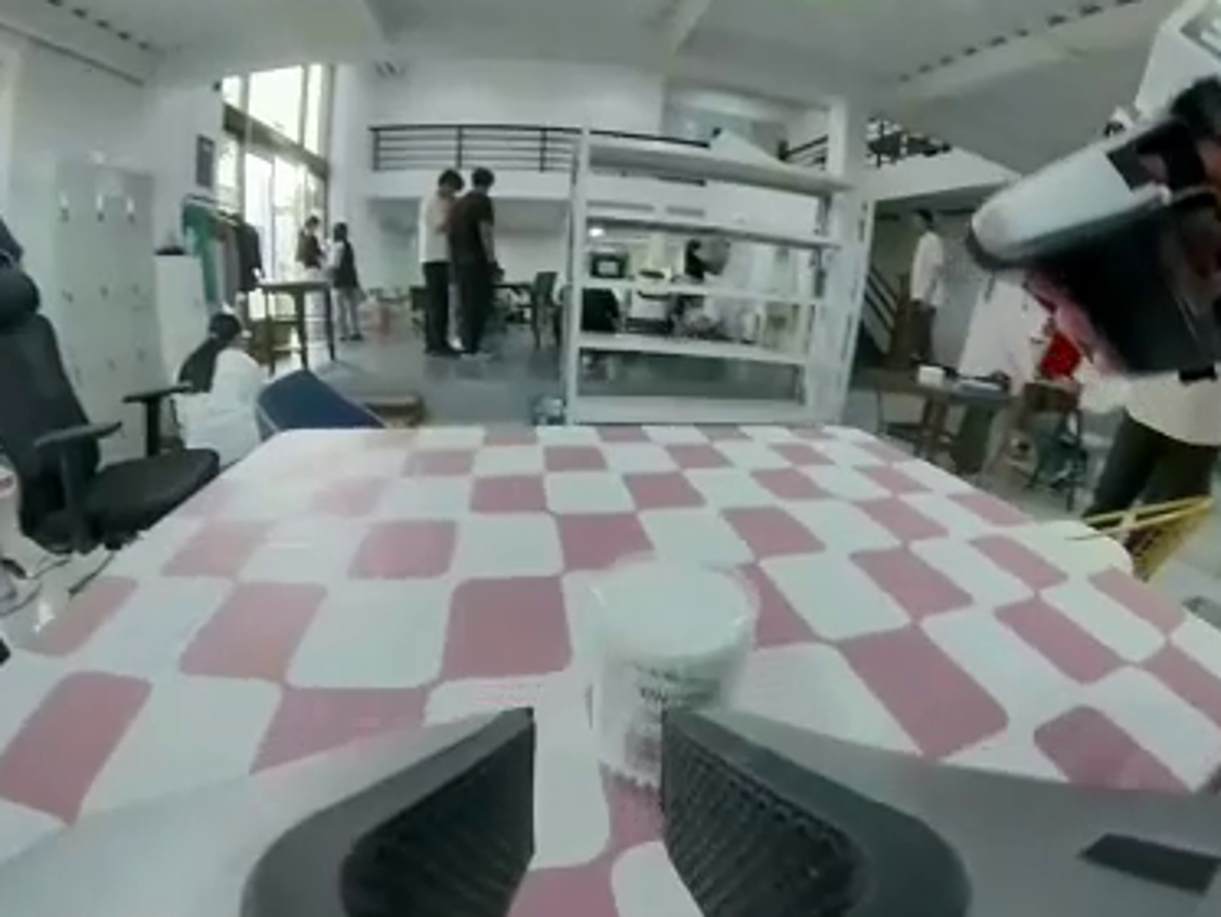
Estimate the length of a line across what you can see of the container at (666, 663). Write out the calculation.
True size ~ 4.8 cm
Edges: (590, 677), (734, 677)
Size in the image = 734 - 590 = 144 px
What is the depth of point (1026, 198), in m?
0.141
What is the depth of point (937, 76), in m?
2.672
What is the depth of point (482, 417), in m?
3.422
